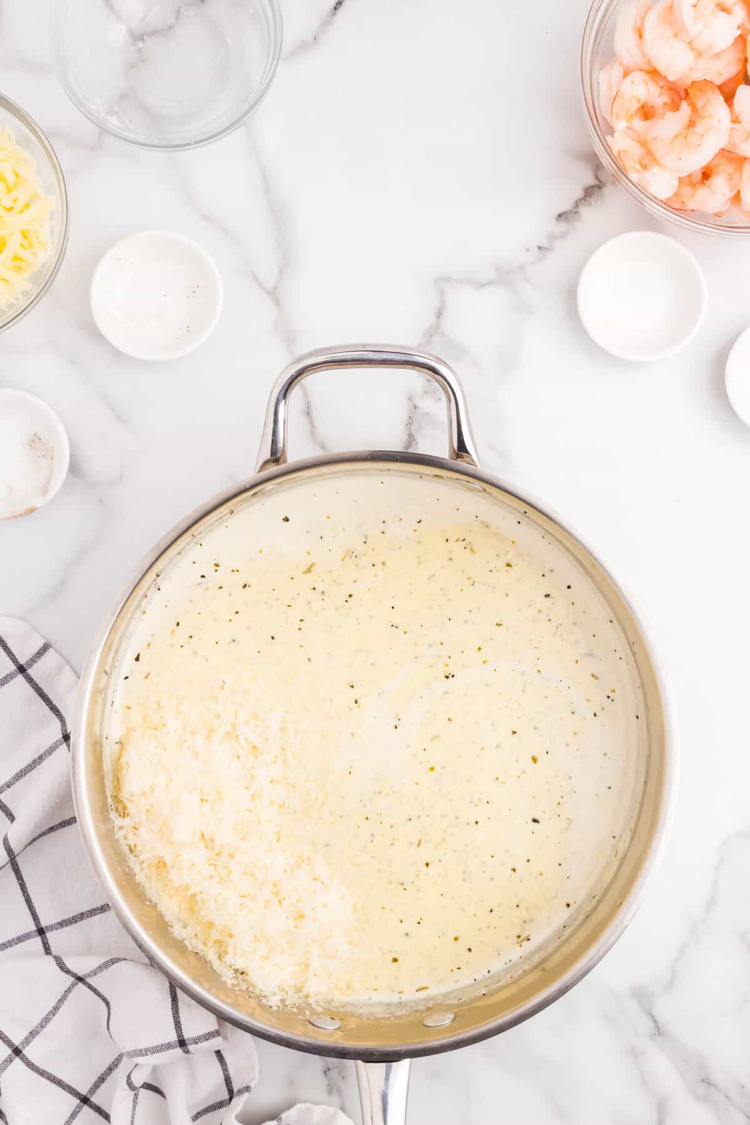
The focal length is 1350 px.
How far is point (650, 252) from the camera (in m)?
0.668
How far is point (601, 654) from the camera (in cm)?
64.4
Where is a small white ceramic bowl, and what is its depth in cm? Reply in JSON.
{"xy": [156, 295], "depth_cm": 66.3}
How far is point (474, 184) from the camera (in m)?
0.675
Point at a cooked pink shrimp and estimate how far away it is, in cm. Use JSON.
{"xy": [690, 130], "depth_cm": 62.5}
